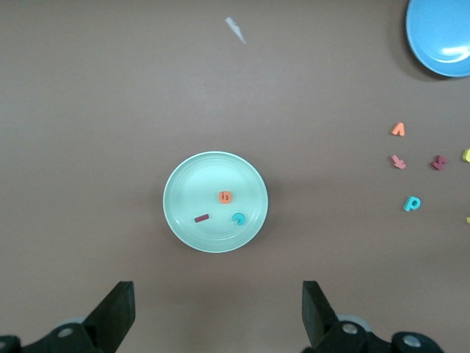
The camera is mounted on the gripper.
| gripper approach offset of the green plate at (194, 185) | 38.9cm. |
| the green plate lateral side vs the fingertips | Left. |
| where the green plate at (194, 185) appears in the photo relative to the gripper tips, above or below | Above. |
